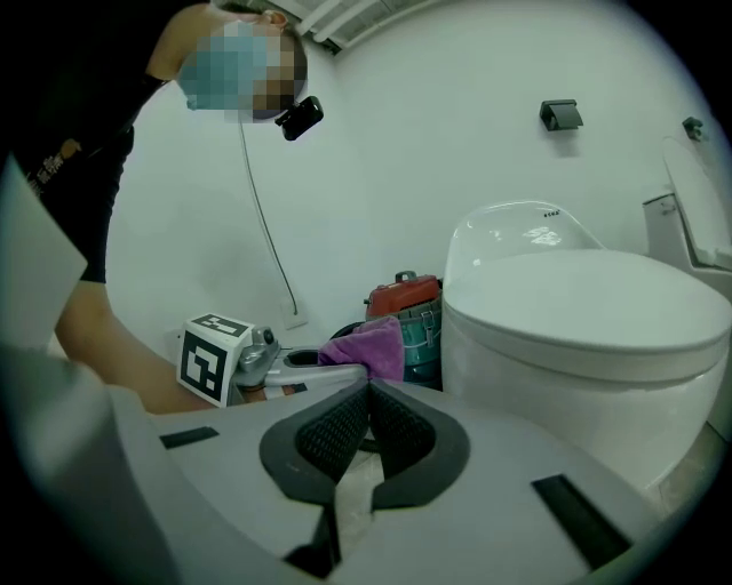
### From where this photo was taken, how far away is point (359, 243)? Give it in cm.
90.8cm

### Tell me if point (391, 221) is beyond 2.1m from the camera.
No

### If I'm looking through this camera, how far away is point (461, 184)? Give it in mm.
699mm

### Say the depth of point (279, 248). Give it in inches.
21.7in

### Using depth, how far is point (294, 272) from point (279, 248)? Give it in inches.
3.9in

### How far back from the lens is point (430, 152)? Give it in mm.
736mm

